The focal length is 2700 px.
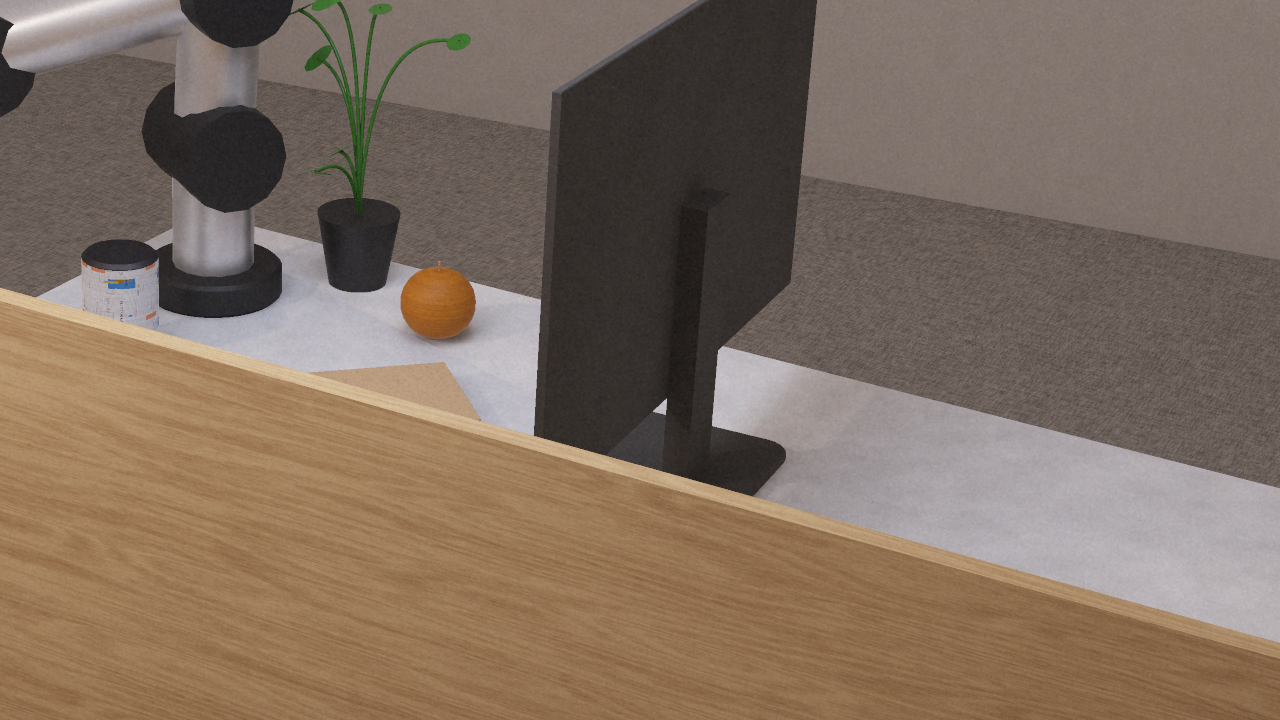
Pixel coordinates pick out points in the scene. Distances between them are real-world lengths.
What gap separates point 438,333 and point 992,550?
25.25 inches

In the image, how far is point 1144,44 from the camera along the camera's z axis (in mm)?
5359

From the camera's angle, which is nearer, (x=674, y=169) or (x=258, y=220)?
(x=674, y=169)

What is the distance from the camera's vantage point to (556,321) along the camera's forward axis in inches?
85.01

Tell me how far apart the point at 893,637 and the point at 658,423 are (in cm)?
84.0

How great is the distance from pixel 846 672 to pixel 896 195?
3.888m

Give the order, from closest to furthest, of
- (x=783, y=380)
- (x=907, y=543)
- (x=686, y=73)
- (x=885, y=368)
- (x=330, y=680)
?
(x=907, y=543) → (x=330, y=680) → (x=686, y=73) → (x=783, y=380) → (x=885, y=368)

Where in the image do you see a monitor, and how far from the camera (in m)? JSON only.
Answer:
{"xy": [671, 233], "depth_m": 2.363}

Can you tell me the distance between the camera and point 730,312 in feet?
8.408

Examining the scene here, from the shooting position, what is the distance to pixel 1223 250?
545.7 centimetres

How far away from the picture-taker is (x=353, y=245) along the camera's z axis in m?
2.832

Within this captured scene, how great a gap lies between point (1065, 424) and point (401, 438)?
2.886 metres

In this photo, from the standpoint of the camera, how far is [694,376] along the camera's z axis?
2.424 metres

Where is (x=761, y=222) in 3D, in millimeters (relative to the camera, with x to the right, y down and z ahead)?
(116, -132, 2590)

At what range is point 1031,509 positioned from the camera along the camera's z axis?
249.9 centimetres

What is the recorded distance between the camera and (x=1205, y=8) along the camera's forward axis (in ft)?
17.364

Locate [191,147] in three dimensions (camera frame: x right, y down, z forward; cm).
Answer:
(-44.6, -21.2, 269.2)

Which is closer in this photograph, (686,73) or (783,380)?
(686,73)
